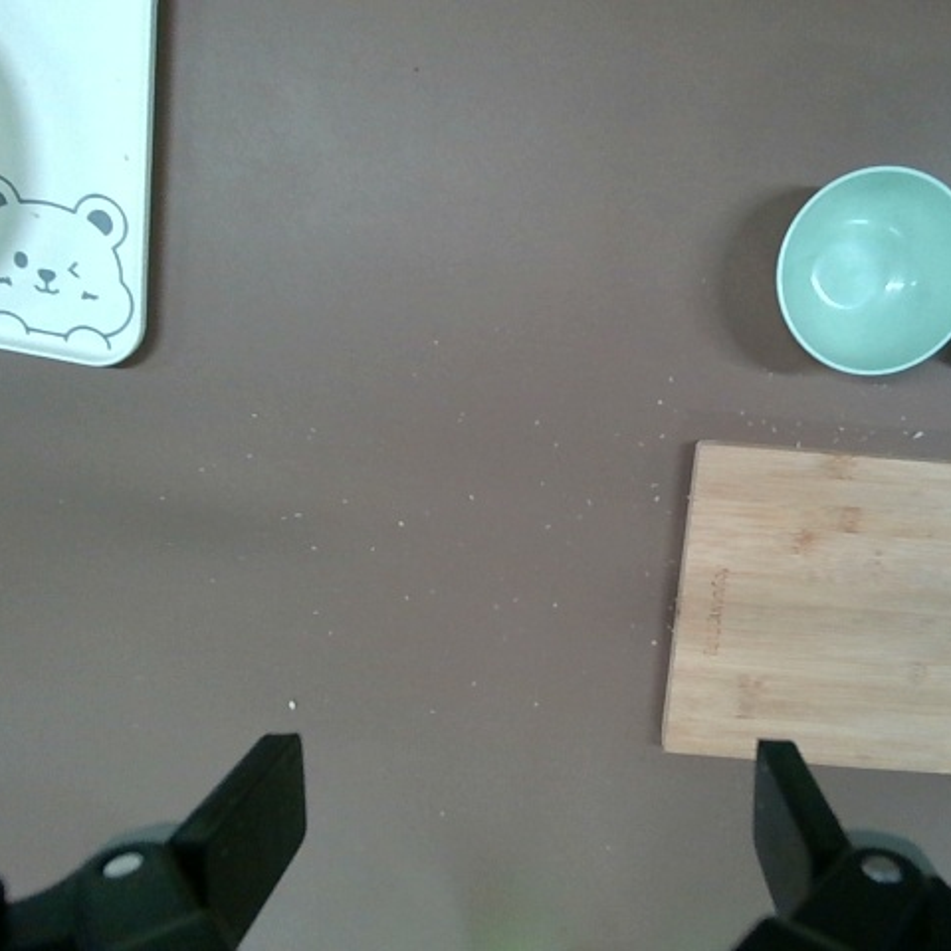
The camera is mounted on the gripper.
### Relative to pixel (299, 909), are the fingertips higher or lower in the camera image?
higher

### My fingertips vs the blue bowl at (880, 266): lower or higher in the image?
lower

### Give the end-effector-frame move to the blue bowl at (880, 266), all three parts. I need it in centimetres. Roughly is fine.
right 20, up 16, forward 34

